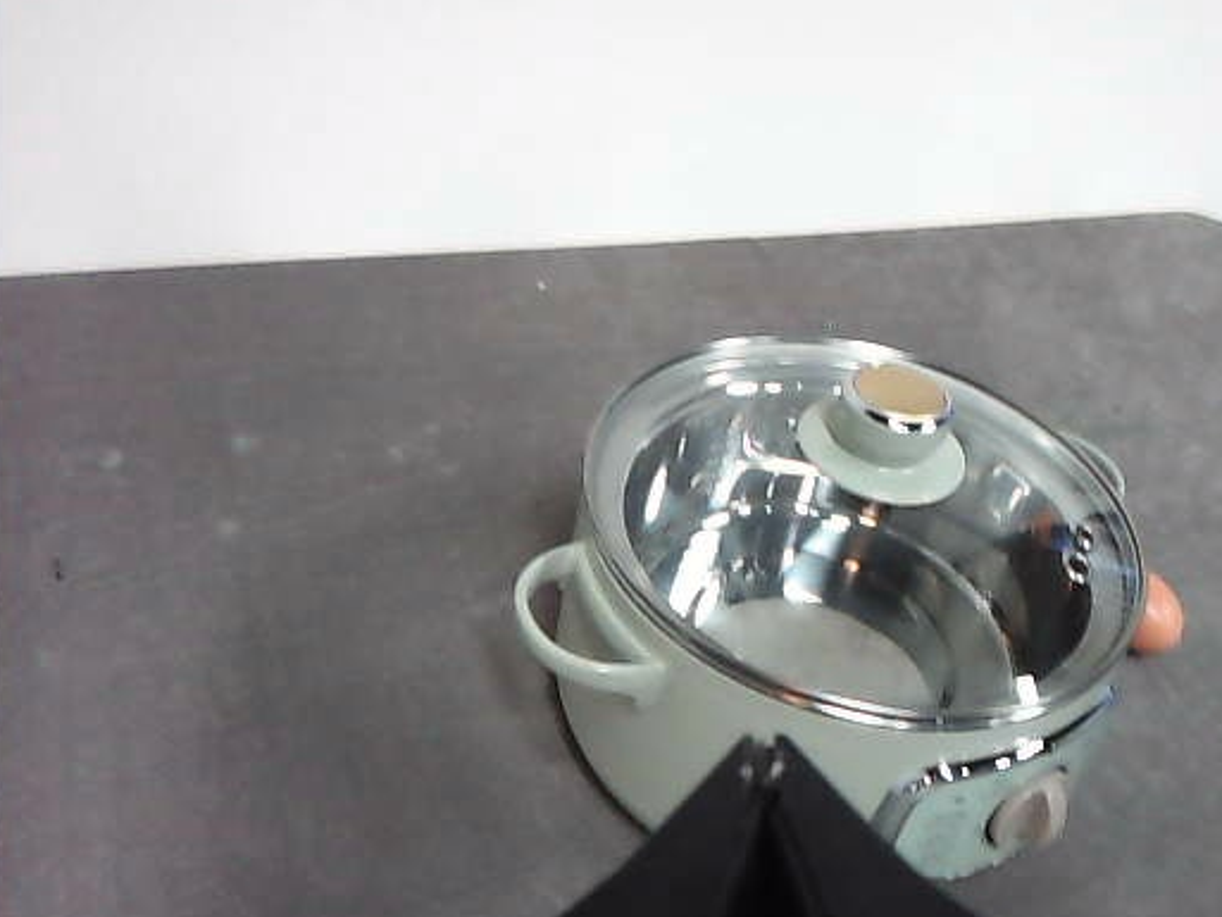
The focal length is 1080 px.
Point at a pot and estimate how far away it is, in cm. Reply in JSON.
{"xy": [842, 610], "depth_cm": 56.9}
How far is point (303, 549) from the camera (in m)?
0.562
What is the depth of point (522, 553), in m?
0.591
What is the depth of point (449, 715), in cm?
50.4
